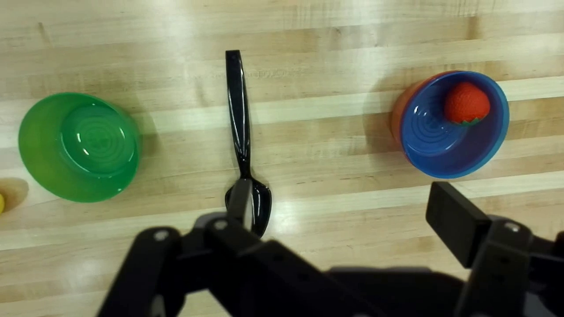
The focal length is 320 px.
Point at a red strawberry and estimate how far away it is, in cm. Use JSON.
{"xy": [466, 104], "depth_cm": 35.1}
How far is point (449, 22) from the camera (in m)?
0.381
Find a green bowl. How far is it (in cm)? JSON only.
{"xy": [79, 147], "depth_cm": 37.9}
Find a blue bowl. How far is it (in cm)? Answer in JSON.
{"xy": [434, 131], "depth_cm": 40.0}
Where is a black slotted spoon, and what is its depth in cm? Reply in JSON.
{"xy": [239, 110], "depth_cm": 37.3}
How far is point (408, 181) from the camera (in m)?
0.435
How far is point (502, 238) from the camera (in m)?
0.107
